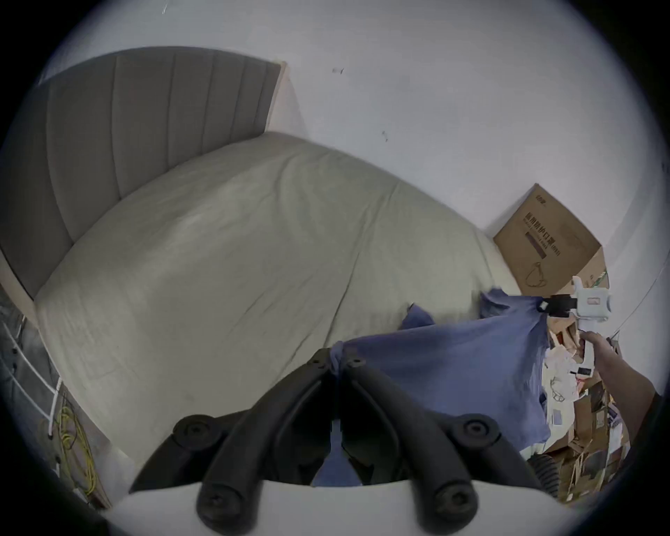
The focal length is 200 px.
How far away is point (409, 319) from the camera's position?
12.89 inches

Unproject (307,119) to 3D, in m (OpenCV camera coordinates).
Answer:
(-0.136, -0.748, 0.801)

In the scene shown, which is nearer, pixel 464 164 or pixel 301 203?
pixel 301 203

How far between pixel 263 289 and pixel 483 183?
1.193m

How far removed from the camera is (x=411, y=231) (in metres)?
0.559

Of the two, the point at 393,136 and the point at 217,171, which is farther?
the point at 393,136

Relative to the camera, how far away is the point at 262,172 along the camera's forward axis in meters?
0.494

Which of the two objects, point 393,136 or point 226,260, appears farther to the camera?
point 393,136

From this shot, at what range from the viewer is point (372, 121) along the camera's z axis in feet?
2.524

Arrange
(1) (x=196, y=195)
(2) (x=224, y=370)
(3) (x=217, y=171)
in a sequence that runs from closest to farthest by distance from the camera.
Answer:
(2) (x=224, y=370), (1) (x=196, y=195), (3) (x=217, y=171)

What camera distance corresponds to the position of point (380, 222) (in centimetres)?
52.1

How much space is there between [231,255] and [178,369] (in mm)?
188

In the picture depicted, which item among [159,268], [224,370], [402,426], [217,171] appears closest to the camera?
[402,426]

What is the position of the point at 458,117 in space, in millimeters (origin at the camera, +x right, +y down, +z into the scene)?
(589, -728, 641)

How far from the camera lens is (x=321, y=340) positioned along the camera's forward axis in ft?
0.842

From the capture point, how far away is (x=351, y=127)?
2.647 ft

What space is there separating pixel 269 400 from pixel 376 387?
0.042 m

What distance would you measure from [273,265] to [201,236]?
0.470 feet

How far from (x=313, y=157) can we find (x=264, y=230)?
1.690 ft

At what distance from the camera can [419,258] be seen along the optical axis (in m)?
0.475

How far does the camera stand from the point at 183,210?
310 mm

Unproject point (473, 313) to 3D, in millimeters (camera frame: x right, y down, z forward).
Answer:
(351, 113, 417)

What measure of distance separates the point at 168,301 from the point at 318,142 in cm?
98.0
